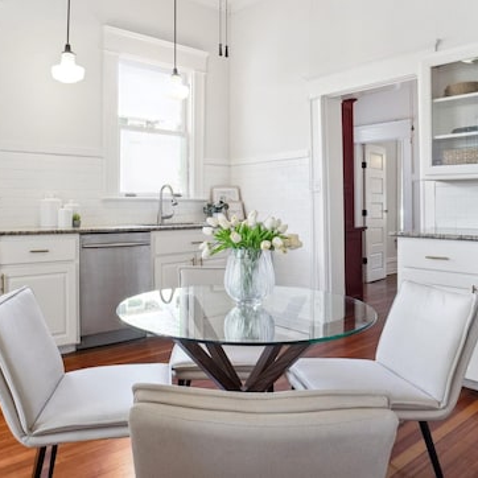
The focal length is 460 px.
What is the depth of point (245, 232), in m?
1.78
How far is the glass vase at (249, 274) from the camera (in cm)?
183.0
